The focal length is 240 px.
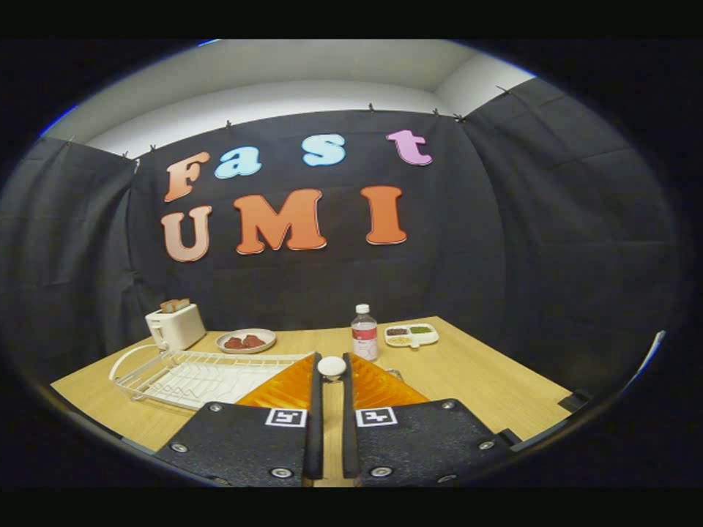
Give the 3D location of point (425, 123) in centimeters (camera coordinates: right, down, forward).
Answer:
(35.3, -72.0, 86.5)

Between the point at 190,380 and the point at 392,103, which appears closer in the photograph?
the point at 190,380

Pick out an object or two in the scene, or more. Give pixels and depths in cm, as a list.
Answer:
- table (480, 388): 37.6 cm

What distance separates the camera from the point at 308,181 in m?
0.840

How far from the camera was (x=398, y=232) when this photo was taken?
87.6cm

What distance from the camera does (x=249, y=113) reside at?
0.889 metres

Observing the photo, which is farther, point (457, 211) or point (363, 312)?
point (457, 211)

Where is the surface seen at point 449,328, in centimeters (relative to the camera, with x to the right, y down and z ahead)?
(33.1, 24.0, 72.2)

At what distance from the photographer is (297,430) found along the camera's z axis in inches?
2.23

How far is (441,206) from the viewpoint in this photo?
2.902 ft

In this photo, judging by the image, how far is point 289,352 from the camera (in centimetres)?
62.8

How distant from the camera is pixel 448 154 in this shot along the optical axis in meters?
0.872

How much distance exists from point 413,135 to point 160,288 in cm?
134.6

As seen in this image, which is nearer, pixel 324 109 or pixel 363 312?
pixel 363 312

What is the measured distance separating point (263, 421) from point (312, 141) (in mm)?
1001

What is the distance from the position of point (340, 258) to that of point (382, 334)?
339mm

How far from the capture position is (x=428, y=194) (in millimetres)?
879

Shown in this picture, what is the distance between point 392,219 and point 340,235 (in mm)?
202
